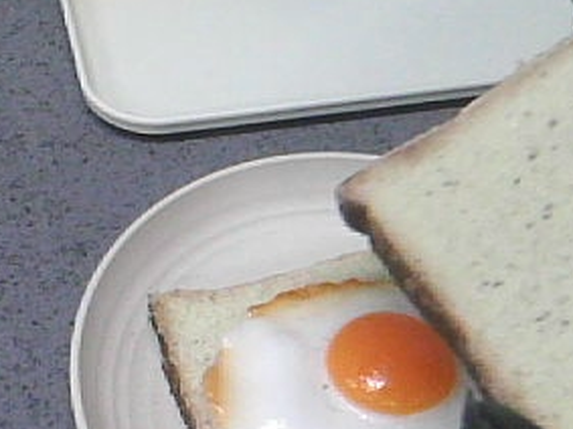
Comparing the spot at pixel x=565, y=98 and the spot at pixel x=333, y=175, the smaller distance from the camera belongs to the spot at pixel x=565, y=98.
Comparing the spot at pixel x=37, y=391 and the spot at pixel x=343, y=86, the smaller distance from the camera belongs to the spot at pixel x=37, y=391.
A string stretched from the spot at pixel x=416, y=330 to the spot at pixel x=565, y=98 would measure 0.092 meters.
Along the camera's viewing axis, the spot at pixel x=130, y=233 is 0.359 meters out.
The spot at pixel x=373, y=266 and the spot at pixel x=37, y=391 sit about 0.129 meters from each other.
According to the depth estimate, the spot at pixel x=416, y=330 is 0.340 meters from the camera.
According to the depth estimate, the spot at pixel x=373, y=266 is 0.368 meters from the camera.
